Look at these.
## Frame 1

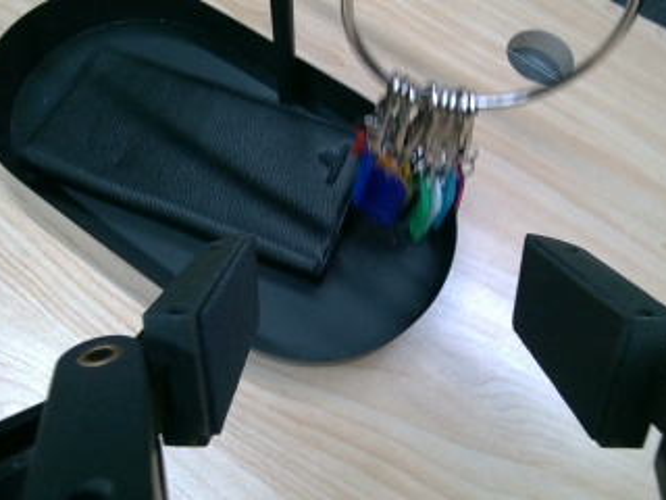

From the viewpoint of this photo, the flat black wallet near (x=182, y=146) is 10.6 in away.
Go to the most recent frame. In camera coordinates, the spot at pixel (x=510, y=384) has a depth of 9.6 in.
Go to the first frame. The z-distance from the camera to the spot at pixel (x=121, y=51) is 11.5 in.
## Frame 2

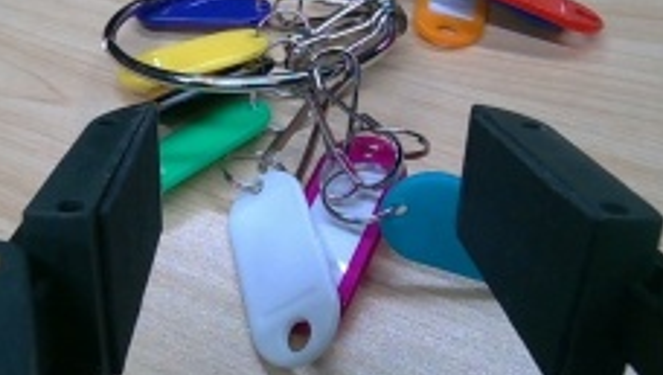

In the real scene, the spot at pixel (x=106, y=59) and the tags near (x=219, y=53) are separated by 1.6 in, point to point.
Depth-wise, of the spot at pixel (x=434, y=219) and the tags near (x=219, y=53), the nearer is the spot at pixel (x=434, y=219).
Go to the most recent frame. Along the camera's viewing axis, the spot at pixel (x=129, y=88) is 7.4 in out.
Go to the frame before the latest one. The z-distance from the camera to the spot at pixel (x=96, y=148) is 10.4 in.
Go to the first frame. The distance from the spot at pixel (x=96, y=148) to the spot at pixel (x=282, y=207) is 4.4 in.
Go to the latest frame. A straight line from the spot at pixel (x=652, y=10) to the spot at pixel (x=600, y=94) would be 1.8 in long.
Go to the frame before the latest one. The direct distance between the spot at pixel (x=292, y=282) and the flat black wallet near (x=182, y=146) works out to 4.0 in.
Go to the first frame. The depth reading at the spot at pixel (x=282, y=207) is 10.1 in.
